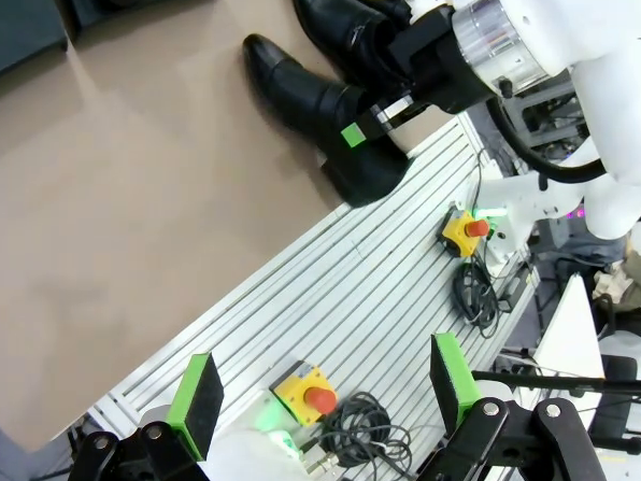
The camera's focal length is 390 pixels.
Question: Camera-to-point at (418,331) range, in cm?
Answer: 79.7

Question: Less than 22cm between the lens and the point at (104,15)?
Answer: Nope.

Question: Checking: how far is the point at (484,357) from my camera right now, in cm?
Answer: 88.7

